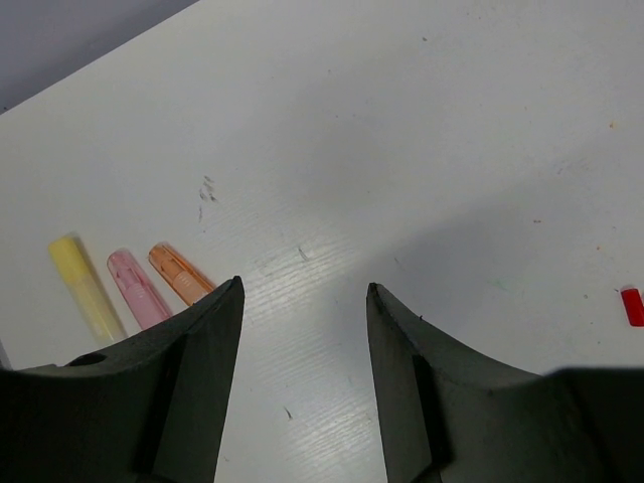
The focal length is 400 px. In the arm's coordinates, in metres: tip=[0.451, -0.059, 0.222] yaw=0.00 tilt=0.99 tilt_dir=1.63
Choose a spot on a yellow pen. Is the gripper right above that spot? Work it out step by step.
Yellow pen: at (91, 299)
Where the gripper would land: (335, 289)
Gap right in the picture ≈ -0.228 m
Gap up in the picture ≈ -0.013 m
Picture right, in the arm's axes = (cos(yaw), sin(yaw)) = (cos(0.00), sin(0.00)) = (1.000, 0.000)
Picture up, in the arm's axes = (-sin(yaw), cos(yaw)) = (0.000, 1.000)
Move = gap right · picture right + gap up · picture up = -0.228 · (1.000, 0.000) + (-0.013) · (0.000, 1.000) = (-0.228, -0.013) m
Goal = tip + move = (0.451, -0.059) + (-0.228, -0.013) = (0.223, -0.072) m
Length of the move = √((-0.228)² + (-0.013)²) = 0.228 m
Lined up (within 0.02 m)? 0.228 ≥ 0.02, so no
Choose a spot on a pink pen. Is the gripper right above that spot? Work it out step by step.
Pink pen: at (146, 304)
Where the gripper would land: (335, 289)
Gap right in the picture ≈ -0.174 m
Gap up in the picture ≈ -0.017 m
Picture right, in the arm's axes = (cos(yaw), sin(yaw)) = (cos(0.00), sin(0.00)) = (1.000, 0.000)
Picture up, in the arm's axes = (-sin(yaw), cos(yaw)) = (0.000, 1.000)
Move = gap right · picture right + gap up · picture up = -0.174 · (1.000, 0.000) + (-0.017) · (0.000, 1.000) = (-0.174, -0.017) m
Goal = tip + move = (0.451, -0.059) + (-0.174, -0.017) = (0.277, -0.076) m
Length of the move = √((-0.174)² + (-0.017)²) = 0.175 m
Lined up (within 0.02 m)? 0.175 ≥ 0.02, so no
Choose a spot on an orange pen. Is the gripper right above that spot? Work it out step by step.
Orange pen: at (191, 286)
Where the gripper would land: (335, 289)
Gap right in the picture ≈ -0.131 m
Gap up in the picture ≈ 0.000 m
Picture right, in the arm's axes = (cos(yaw), sin(yaw)) = (cos(0.00), sin(0.00)) = (1.000, 0.000)
Picture up, in the arm's axes = (-sin(yaw), cos(yaw)) = (0.000, 1.000)
Move = gap right · picture right + gap up · picture up = -0.131 · (1.000, 0.000) + 0.000 · (0.000, 1.000) = (-0.131, 0.000) m
Goal = tip + move = (0.451, -0.059) + (-0.131, 0.000) = (0.320, -0.059) m
Length of the move = √((-0.131)² + 0.000²) = 0.131 m
Lined up (within 0.02 m)? 0.131 ≥ 0.02, so no
